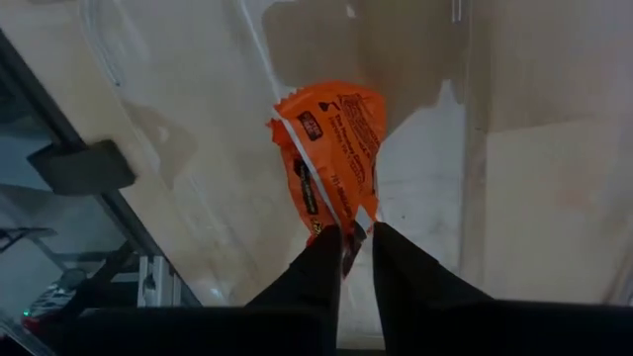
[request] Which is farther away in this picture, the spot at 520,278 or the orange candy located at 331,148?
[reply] spot at 520,278
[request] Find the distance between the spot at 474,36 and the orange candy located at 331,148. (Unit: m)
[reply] 0.065
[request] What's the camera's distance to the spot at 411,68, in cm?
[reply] 11.8
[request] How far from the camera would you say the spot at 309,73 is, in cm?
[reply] 12.6
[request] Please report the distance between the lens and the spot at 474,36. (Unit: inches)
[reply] 4.3
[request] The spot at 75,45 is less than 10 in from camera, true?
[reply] yes
